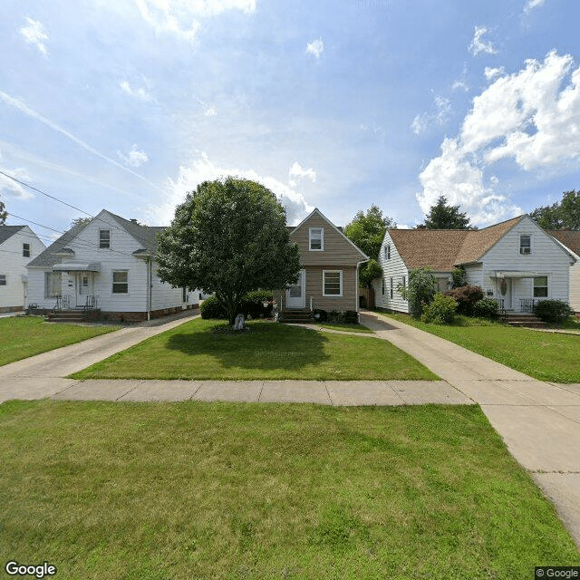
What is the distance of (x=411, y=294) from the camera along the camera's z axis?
66.5ft

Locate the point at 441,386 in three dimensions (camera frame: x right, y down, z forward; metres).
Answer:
(3.41, 2.17, 6.89)

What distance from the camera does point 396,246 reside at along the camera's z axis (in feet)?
78.0

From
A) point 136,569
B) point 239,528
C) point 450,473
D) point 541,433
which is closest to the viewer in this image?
point 136,569

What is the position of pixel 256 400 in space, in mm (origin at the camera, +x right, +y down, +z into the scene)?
(-631, 2099, 5840)

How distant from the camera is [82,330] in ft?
48.2

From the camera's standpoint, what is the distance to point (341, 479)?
3.42m

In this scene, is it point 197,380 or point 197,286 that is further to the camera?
point 197,286

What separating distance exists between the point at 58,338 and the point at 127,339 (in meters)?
2.51

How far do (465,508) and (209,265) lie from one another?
34.6 feet

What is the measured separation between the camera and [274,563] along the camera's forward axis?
2387 millimetres

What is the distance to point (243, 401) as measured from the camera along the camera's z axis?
5793 millimetres

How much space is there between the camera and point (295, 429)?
4609 mm

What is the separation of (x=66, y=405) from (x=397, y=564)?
584 cm

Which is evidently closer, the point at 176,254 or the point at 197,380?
the point at 197,380

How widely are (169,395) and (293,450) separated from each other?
3.26 metres

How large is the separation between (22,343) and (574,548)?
49.2 ft

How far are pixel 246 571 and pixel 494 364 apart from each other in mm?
9168

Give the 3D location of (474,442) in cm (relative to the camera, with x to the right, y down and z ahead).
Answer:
(258, 214, 429)

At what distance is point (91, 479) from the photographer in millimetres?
3385

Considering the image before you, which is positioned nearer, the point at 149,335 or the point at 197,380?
the point at 197,380

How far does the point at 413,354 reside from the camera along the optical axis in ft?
33.4

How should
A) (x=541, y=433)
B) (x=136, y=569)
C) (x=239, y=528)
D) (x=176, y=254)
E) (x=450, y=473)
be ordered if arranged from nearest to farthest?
(x=136, y=569)
(x=239, y=528)
(x=450, y=473)
(x=541, y=433)
(x=176, y=254)
